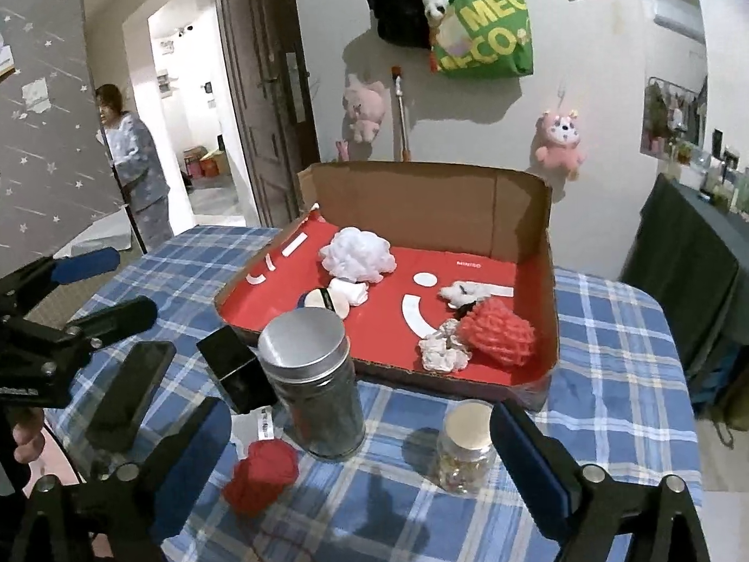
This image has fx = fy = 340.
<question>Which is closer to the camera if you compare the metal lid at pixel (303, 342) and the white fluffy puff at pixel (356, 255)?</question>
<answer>The metal lid</answer>
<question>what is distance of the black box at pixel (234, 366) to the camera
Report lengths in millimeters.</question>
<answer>275 mm</answer>
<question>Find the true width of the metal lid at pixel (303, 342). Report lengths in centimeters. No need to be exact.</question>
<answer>5 cm</answer>
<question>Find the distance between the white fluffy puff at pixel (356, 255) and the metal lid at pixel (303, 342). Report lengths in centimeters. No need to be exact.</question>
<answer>22 cm</answer>
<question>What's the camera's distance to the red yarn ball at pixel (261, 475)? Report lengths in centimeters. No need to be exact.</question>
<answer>23 cm</answer>
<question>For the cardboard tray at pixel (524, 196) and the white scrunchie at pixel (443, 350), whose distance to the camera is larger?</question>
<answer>The cardboard tray</answer>
